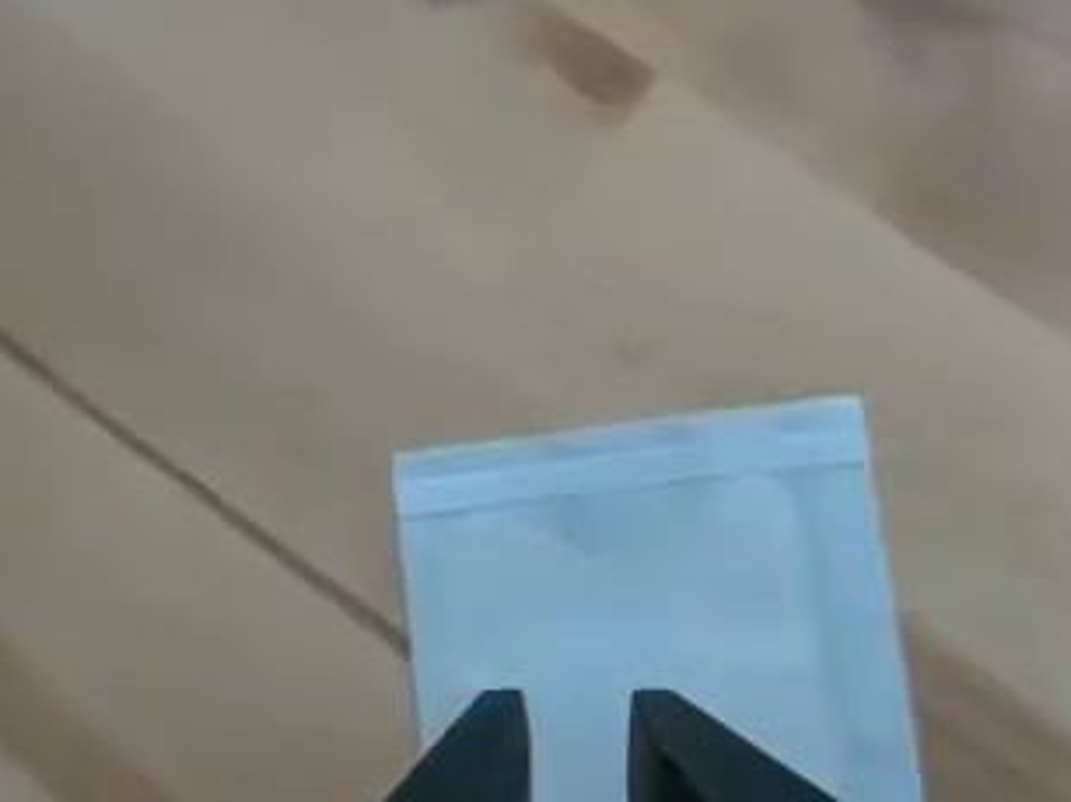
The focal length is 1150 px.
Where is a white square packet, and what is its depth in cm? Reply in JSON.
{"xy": [635, 558], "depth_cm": 15.1}
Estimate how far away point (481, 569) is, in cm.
15.2
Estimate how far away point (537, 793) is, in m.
0.148
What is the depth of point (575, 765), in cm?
14.8
